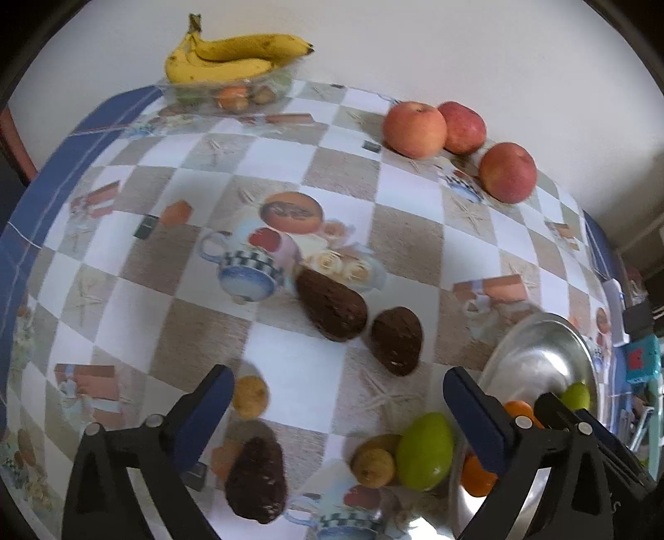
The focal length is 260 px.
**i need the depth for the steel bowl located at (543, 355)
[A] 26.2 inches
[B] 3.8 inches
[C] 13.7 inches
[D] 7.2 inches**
D

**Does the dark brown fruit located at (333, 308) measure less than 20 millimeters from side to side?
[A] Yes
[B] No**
B

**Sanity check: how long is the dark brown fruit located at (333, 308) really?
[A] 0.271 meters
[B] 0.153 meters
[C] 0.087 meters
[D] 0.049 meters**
D

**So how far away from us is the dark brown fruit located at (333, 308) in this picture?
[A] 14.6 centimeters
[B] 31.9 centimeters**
A

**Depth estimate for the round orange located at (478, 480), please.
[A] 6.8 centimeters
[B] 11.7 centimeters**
B

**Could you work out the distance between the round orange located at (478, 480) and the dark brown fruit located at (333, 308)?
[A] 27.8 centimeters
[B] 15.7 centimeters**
B

